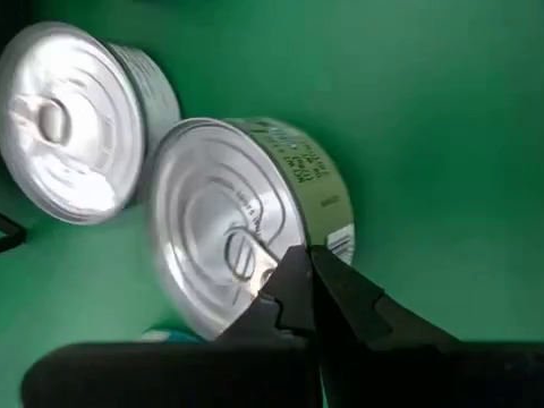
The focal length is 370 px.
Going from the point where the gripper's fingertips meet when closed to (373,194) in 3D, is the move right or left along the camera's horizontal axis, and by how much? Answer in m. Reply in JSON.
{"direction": "right", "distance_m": 0.033}

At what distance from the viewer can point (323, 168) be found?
13.7 cm

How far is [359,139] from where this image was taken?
5.96 inches

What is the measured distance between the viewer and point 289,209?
0.120 m

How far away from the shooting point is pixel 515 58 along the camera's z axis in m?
0.127

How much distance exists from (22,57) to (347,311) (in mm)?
182

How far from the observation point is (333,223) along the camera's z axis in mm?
132

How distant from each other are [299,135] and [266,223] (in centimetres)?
4.0

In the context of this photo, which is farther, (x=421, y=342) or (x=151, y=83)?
(x=151, y=83)

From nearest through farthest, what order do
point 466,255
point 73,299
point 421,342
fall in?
point 421,342 → point 466,255 → point 73,299

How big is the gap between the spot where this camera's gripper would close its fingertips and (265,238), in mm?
21

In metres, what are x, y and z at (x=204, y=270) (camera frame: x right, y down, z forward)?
(-0.026, 0.025, 0.140)

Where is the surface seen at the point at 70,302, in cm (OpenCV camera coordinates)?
(-13.1, 6.4, 23.7)

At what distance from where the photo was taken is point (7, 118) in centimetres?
17.8

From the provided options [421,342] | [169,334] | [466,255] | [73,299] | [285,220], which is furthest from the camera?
[73,299]

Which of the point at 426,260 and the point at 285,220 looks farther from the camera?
the point at 426,260

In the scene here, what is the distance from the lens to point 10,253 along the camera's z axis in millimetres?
249

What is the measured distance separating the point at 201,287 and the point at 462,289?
0.105 meters

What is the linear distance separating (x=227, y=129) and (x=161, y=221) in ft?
0.156

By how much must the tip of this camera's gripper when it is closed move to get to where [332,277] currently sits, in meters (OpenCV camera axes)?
(0.004, -0.002, -0.025)

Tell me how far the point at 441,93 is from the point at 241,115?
82mm

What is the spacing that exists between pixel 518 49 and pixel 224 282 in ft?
0.429

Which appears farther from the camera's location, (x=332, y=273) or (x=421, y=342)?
(x=332, y=273)

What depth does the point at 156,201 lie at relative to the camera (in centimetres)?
14.4

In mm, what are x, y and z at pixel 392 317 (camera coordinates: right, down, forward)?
(21, 20, 66)

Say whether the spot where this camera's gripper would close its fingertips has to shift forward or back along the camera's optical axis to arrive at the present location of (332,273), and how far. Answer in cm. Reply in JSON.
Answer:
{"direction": "back", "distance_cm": 2.3}

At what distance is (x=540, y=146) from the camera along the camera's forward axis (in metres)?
0.130
